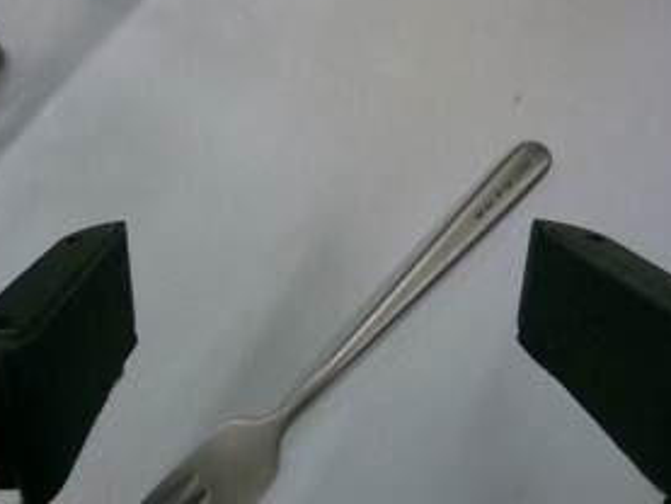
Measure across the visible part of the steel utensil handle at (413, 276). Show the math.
Real size ≈ 12.7 cm
Opposite edges: (278, 411), (544, 146)
Apparent size = sqrt((544 - 278)^2 + (411 - 146)^2) = 375 px
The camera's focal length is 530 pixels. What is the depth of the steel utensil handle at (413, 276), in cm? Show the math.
Distance = focal length * real size / apparent size = 530 * 12.7 / 375 = 17.9 cm
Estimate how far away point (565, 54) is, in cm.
19.6
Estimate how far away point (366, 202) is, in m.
0.181
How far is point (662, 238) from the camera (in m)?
0.175
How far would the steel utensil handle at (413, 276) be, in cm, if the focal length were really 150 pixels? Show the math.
Distance = focal length * real size / apparent size = 150 * 12.7 / 375 = 5.1 cm
